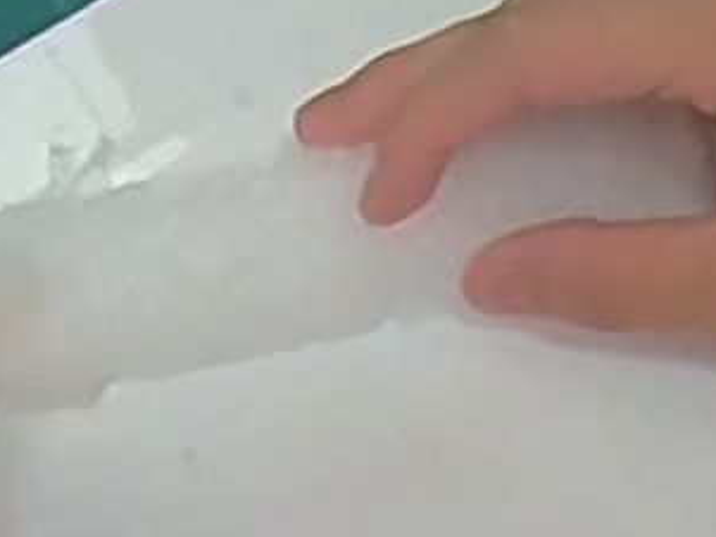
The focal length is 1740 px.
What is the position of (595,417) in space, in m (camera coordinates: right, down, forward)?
(0.045, 0.028, 0.326)

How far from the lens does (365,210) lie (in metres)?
0.320

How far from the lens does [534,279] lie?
31.3cm

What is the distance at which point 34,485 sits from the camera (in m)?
0.331

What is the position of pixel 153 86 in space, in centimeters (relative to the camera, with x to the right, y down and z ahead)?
(-4.2, -3.8, 36.0)

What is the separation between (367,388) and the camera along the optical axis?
0.332m

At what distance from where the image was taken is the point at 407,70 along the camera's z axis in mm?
315

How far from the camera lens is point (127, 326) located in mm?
318

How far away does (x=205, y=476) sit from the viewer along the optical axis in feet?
1.078

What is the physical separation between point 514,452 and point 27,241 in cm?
9.8

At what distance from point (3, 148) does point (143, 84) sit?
1.22 inches

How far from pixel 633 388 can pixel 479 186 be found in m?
0.048

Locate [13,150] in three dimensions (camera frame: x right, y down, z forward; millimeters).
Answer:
(-69, -24, 354)

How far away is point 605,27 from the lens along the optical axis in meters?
0.284

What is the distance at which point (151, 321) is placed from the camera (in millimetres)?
316
